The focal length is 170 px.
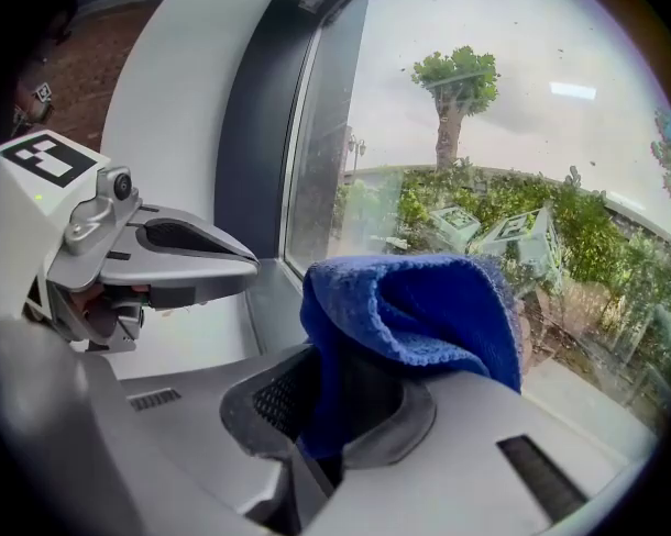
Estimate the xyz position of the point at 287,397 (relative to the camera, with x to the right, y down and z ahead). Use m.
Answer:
(-0.024, 0.067, 0.071)

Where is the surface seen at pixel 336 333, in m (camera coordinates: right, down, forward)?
(0.000, 0.040, 0.096)

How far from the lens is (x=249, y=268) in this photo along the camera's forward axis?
0.11 meters

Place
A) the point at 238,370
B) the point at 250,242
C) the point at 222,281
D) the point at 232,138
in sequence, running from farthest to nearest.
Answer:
the point at 250,242
the point at 232,138
the point at 222,281
the point at 238,370

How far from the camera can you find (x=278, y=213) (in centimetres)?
29.5

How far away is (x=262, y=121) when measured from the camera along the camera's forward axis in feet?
0.68

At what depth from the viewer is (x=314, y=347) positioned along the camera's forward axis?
97 millimetres

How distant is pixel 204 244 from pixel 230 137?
9.38 inches

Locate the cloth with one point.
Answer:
[421,315]

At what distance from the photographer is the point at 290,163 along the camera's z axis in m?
0.27

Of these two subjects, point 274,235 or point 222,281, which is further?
point 274,235

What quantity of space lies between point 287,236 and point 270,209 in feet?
0.21

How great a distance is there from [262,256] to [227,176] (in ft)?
0.54

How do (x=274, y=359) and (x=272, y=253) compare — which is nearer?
(x=274, y=359)

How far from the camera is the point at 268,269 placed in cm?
29.1

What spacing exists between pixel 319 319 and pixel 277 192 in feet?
0.87

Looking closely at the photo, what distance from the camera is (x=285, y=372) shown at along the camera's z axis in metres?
0.07

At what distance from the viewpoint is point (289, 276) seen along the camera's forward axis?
287 millimetres
